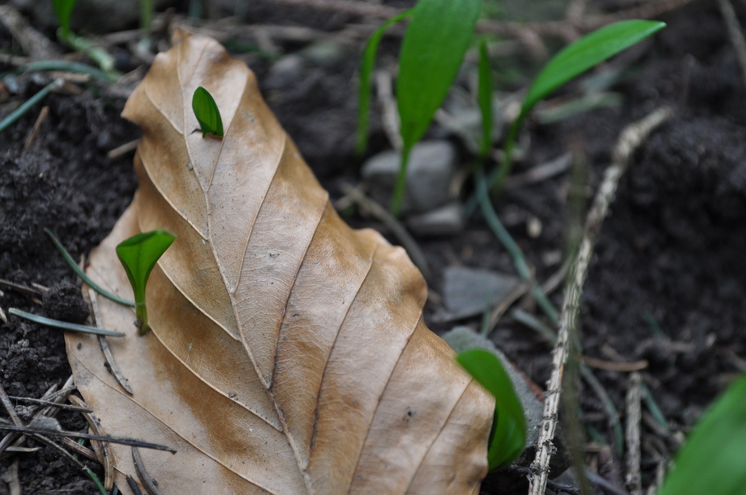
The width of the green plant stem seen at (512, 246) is 0.2cm.
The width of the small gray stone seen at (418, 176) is 1.3cm.
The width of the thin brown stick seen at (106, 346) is 0.1cm.
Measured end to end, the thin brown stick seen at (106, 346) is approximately 1.6cm.
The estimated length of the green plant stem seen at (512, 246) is 3.4cm.
